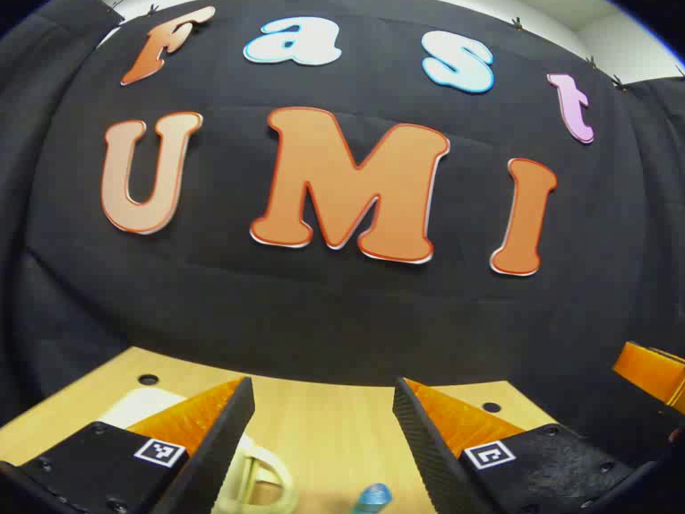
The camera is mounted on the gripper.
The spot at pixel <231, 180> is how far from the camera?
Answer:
roughly 54.4 centimeters
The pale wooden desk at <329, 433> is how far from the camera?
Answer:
roughly 55.8 centimeters
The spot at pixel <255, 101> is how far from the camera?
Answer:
roughly 51.3 centimeters
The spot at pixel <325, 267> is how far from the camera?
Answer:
roughly 59.1 centimeters
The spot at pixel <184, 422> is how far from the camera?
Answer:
roughly 7.9 centimeters
